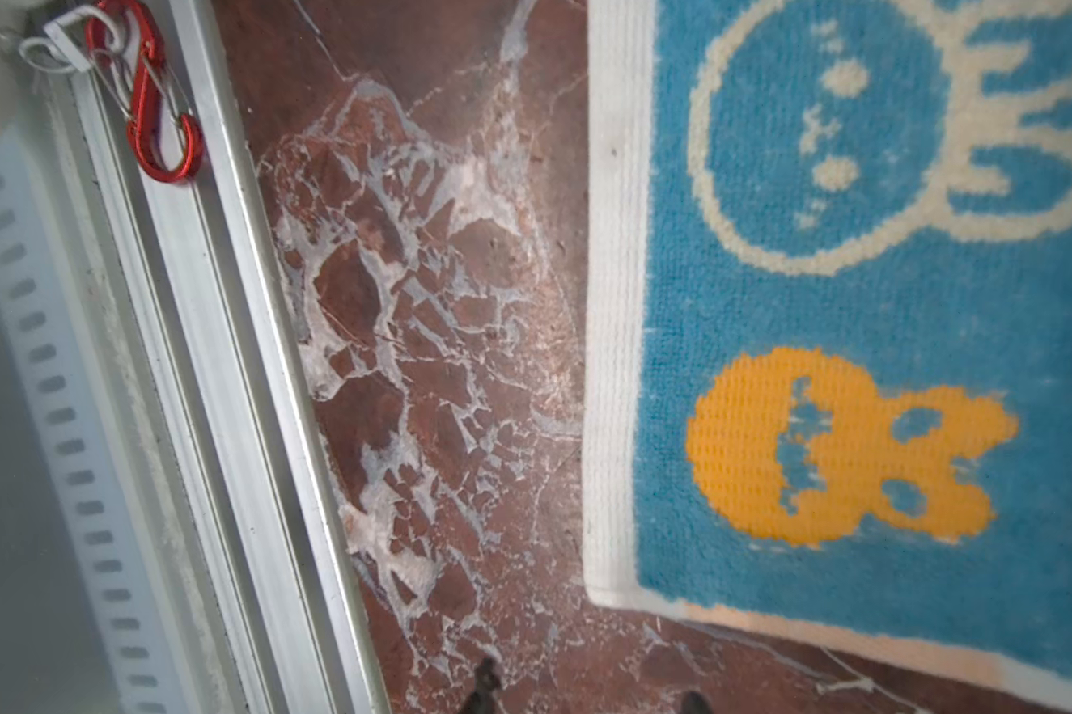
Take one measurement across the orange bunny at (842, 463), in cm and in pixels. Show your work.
Real size ≈ 3.7 cm
Opposite edges: (820, 546), (867, 373)
Size in pixels = √((867 - 820)² + (546 - 373)²) = 179 px
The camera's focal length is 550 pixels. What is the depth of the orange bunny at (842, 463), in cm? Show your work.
Depth = focal length · real size / size in pixels = 550 · 3.7 / 179 = 11.4 cm
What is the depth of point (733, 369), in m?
0.120
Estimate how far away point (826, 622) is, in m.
0.123
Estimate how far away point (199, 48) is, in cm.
15.4
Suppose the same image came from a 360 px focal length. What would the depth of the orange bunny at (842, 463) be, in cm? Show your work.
Depth = focal length · real size / size in pixels = 360 · 3.7 / 179 = 7.4 cm
